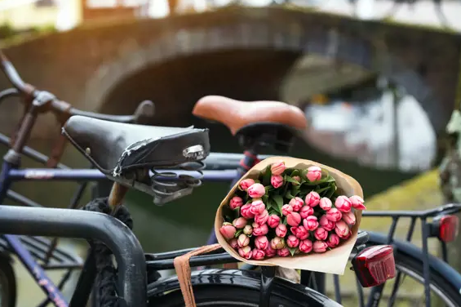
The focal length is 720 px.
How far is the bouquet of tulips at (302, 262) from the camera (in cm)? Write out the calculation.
Opposite edges: (215, 215), (361, 215)
Physical size ~ 28.7 cm
Size in the image = 361 - 215 = 146 px
Distance = focal length * physical size / size in the image = 720 * 28.7 / 146 = 141.5 cm
